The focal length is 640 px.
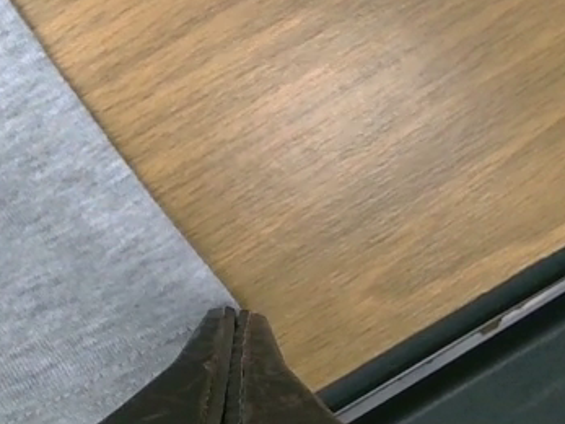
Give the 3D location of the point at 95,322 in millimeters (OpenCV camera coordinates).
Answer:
(-43, 25, 144)

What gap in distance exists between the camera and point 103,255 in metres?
0.142

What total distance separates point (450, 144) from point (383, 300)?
4.2 cm

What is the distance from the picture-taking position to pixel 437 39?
0.148m

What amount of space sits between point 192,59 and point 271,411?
0.081 metres

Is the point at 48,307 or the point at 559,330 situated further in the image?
the point at 559,330

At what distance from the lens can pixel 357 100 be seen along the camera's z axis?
14.7cm

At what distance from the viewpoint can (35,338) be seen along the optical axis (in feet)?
0.465

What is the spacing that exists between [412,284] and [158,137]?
73mm

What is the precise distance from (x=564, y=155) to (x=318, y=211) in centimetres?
6.5

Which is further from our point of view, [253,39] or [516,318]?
[516,318]

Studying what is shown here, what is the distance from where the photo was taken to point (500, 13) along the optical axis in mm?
150

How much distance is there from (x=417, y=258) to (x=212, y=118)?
0.062m

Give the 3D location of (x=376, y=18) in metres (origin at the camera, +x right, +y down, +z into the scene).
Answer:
(0.021, -0.042, 0.144)

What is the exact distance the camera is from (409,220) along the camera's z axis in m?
0.158

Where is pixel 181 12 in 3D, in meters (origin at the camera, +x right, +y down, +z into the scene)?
(-0.021, -0.041, 0.134)

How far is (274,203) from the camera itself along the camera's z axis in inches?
5.84

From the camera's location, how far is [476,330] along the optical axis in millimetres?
175

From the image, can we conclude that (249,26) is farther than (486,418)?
No

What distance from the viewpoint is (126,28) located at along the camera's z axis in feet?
0.434
